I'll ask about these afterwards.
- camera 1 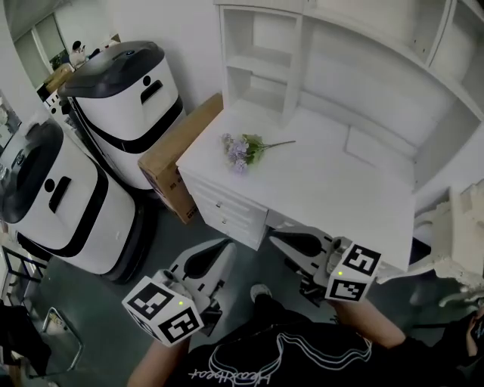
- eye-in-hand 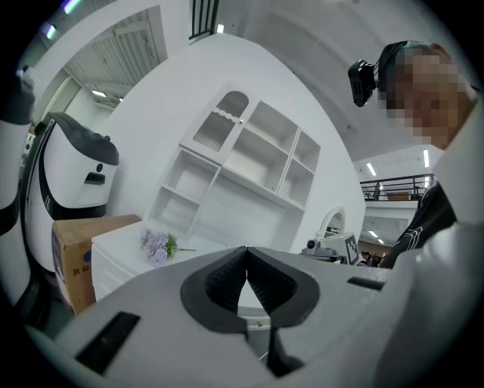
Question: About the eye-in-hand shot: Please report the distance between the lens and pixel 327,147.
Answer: Roughly 50.6 in.

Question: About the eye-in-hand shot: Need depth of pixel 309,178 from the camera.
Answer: Maybe 35.4 in.

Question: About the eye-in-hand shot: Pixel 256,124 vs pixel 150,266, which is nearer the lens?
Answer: Pixel 150,266 is closer.

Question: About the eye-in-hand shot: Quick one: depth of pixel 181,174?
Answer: I'd say 32.3 in.

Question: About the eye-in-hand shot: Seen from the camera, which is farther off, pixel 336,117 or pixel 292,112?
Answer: Pixel 336,117, by depth.

